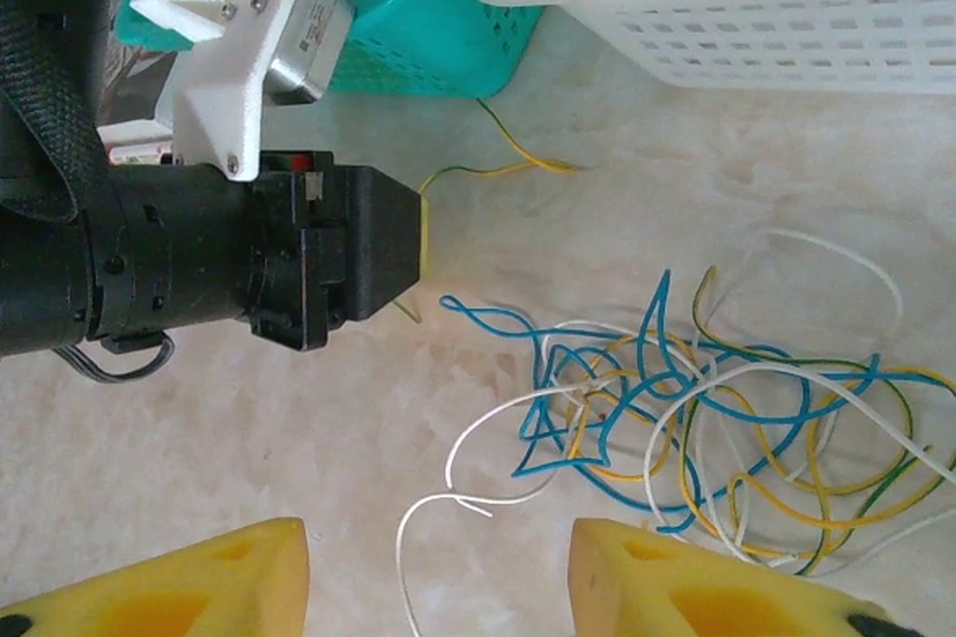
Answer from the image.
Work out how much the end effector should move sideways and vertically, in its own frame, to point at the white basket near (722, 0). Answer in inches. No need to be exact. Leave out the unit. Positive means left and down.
(-3, -3)
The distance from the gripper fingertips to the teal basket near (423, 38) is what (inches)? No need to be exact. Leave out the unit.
9
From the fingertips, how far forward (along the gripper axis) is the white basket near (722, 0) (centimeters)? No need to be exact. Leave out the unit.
10
